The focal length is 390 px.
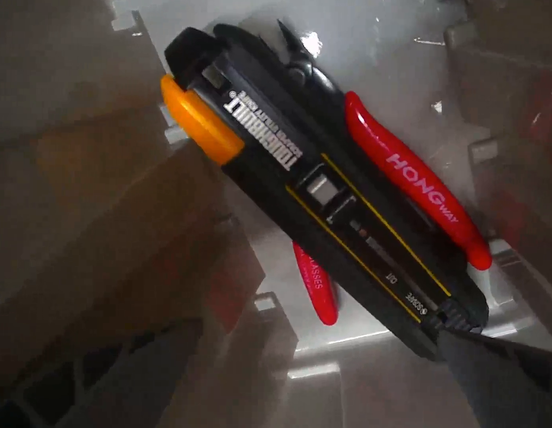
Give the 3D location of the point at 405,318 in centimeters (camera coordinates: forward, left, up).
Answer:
(15.1, -5.3, -4.3)

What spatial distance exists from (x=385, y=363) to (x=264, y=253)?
81mm

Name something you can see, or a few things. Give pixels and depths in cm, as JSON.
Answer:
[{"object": "red-handled cutters", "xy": [417, 181], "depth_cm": 14.6}]

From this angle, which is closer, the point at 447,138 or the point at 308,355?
the point at 447,138

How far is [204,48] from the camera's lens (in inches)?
4.95

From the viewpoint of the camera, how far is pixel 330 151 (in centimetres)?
13.3

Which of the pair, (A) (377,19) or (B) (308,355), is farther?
(B) (308,355)

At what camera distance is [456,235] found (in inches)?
5.93

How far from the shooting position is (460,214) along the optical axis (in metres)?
0.149

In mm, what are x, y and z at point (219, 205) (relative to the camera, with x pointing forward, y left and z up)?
(170, 25, 4)

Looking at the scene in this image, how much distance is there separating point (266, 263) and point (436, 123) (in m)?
0.099

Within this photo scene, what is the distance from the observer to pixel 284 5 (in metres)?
0.133

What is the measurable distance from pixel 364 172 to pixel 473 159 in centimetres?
4.8

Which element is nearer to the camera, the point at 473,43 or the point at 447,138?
the point at 473,43

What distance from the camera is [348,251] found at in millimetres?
144

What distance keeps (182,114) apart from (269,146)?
0.031 metres

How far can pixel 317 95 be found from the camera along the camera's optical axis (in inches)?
5.51

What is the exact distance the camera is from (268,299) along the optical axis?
0.630 feet
